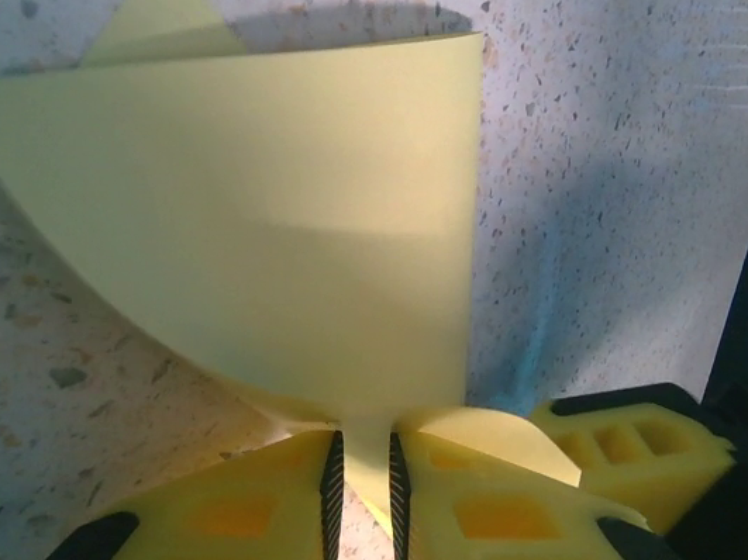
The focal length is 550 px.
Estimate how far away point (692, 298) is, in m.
0.353
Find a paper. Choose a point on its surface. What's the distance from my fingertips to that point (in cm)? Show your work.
Where the fingertips would meet: pixel (366, 459), depth ~ 9.3 cm
Paper: pixel (269, 208), depth ~ 8.2 cm
Ahead = object depth - fingertip depth = 8.2 - 9.3 = -1.1 cm
Right of the fingertips ~ -1.5 cm
Down from the fingertips ~ -4.2 cm
Straight-line distance = sqrt(ahead**2 + right**2 + down**2) = sqrt((-1.1)**2 + (-1.5)**2 + (-4.2)**2) = 4.6 cm
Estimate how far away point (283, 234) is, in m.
0.085
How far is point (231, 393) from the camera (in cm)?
8.9
